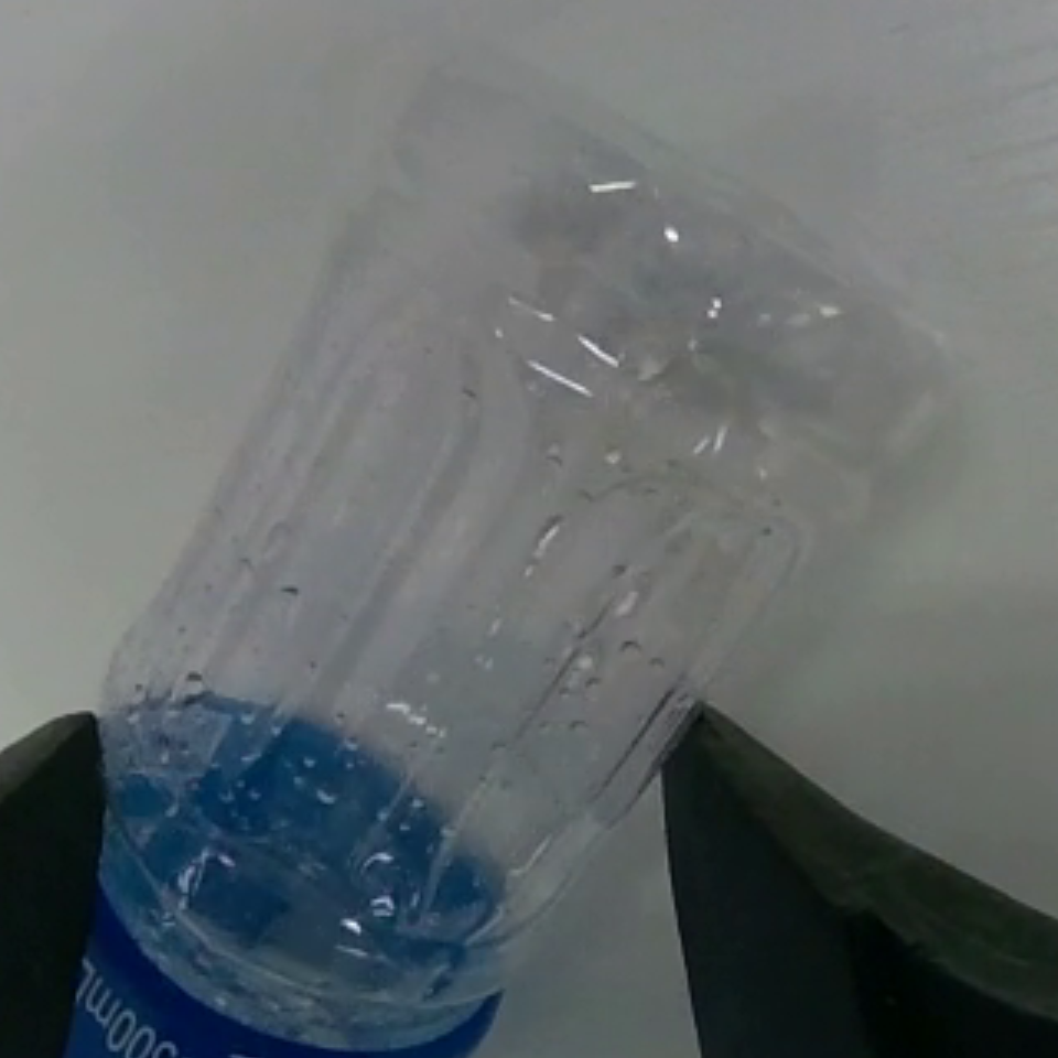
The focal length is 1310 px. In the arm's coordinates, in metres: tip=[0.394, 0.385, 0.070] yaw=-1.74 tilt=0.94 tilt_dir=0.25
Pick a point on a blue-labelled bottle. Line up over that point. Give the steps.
Blue-labelled bottle: pixel (494, 600)
Where the gripper would land: (450, 725)
Offset right in the image ≈ 0.002 m
Offset up in the image ≈ 0.016 m
Image right, in the arm's axes = (cos(yaw), sin(yaw)) = (cos(-1.74), sin(-1.74)) = (-0.168, -0.986)
Image up, in the arm's axes = (-sin(yaw), cos(yaw)) = (0.986, -0.168)
Move = offset right · image right + offset up · image up = 0.002 · (-0.168, -0.986) + 0.016 · (0.986, -0.168) = (0.015, -0.005) m
Target = tip + move = (0.394, 0.385) + (0.015, -0.005) = (0.409, 0.380) m
Distance to move = √(0.015² + (-0.005)²) = 0.016 m
Lined up before the move (within 0.02 m)? 0.016 < 0.02, so yes
